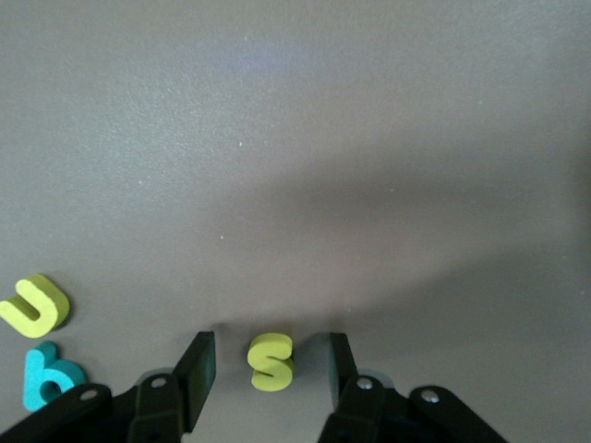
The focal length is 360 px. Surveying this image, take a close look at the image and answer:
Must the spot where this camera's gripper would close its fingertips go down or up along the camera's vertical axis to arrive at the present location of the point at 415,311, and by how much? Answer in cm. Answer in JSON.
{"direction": "up", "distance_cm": 2.1}

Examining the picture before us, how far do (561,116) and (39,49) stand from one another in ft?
0.702

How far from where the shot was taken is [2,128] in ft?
0.500

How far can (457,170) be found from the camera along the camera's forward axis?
0.481 feet

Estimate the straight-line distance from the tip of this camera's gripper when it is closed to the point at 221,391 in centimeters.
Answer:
3.3

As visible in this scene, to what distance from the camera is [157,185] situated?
0.153 metres

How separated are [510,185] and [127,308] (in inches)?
6.92

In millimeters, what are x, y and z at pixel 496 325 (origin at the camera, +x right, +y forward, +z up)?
(88, 157, -45)

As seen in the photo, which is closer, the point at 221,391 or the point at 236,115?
the point at 236,115

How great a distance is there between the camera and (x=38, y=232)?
159mm

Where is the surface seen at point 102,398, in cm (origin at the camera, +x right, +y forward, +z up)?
(-5.9, 10.6, -5.3)

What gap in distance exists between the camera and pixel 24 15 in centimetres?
14.4

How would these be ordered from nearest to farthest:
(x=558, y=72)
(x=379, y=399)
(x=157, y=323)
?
(x=379, y=399)
(x=558, y=72)
(x=157, y=323)

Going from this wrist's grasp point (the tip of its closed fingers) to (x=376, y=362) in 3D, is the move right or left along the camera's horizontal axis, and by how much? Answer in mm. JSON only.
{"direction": "right", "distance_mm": 47}

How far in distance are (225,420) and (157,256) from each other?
0.283 ft

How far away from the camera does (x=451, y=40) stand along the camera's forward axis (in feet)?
0.454

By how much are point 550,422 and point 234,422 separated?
0.485 ft

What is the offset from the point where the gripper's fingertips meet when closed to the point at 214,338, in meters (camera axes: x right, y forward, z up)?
(-0.028, 0.000, 0.007)

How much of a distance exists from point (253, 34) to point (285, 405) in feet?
0.540

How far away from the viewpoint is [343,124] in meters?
0.146

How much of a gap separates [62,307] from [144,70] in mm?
111

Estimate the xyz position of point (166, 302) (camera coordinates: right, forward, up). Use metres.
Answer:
(-0.060, 0.162, -0.036)

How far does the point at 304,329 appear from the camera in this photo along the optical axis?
162 millimetres

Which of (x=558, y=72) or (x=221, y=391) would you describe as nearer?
(x=558, y=72)

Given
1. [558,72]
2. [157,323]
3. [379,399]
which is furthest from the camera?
[157,323]

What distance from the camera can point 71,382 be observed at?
6.41 inches
